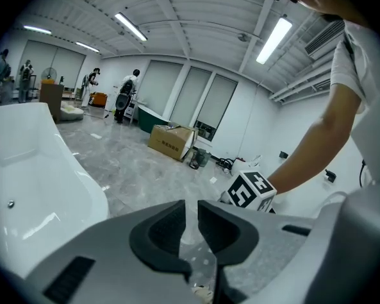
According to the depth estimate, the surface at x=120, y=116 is 8.9 ft from the camera.
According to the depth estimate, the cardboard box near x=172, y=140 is 5.8 ft from the camera.
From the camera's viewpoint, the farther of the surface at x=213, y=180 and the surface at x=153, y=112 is the surface at x=153, y=112.
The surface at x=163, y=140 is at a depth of 6.0 ft.
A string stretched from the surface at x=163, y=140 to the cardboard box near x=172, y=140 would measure 0.6 ft.
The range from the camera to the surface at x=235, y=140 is 9.5 ft.
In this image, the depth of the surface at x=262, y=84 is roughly 7.1 ft.
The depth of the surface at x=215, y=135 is 9.9 ft.
